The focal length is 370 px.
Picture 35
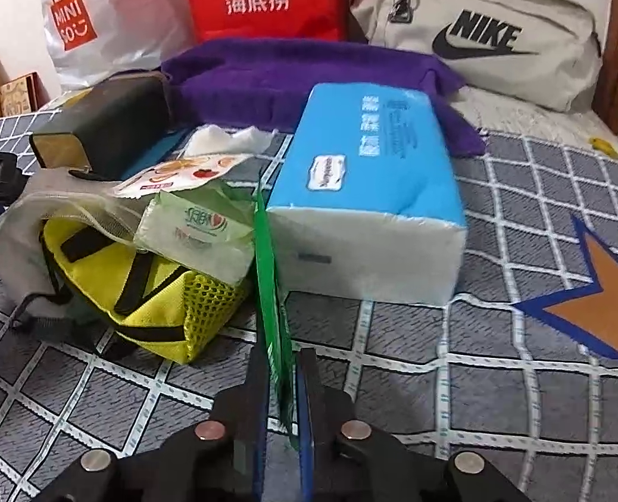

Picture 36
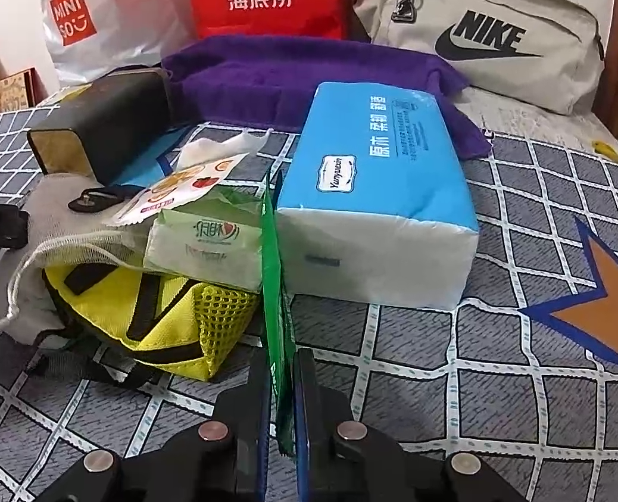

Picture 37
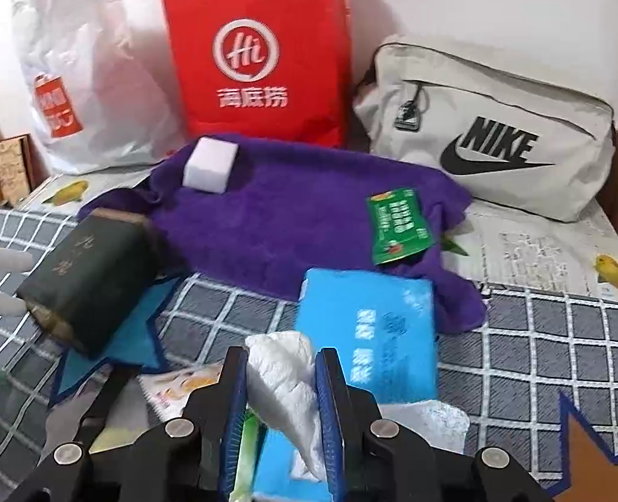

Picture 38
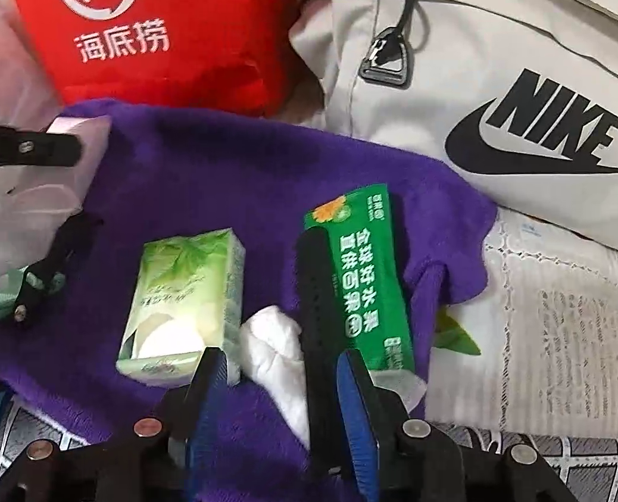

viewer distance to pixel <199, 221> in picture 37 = 38.6 cm
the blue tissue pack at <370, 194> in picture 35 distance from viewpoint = 15.3 cm
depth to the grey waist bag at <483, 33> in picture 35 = 36.5 cm
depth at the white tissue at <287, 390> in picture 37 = 10.6 cm
